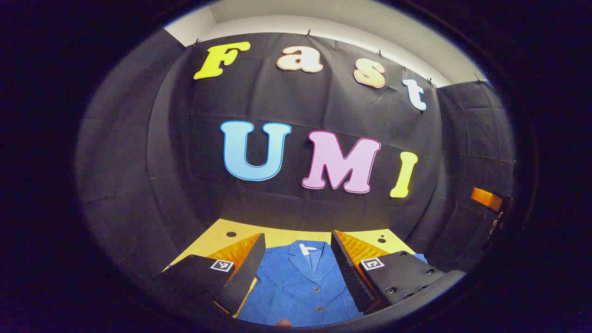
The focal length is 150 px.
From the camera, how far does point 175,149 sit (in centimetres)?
61.9

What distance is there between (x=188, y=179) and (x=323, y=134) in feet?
2.571

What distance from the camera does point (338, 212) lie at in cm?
75.6

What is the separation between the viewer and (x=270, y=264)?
1.513ft

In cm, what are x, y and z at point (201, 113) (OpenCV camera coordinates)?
(-46.6, -32.6, 57.4)

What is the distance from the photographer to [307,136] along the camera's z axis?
2.087 ft

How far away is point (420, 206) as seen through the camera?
30.16 inches

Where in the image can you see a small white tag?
[305, 249]

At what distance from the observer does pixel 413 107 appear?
1.927ft

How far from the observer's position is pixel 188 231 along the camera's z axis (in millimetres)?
702

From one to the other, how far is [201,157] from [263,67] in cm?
59.0

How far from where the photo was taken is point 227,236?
62.2cm

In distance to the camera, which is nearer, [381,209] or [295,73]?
[295,73]

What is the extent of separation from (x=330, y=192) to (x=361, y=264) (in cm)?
66.7

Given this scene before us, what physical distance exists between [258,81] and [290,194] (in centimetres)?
63.9

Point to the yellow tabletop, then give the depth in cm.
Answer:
(218, 238), 58.3 cm

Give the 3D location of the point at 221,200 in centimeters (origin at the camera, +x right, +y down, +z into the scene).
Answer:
(-41.4, 18.8, 73.9)

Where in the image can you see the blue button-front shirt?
(296, 287)
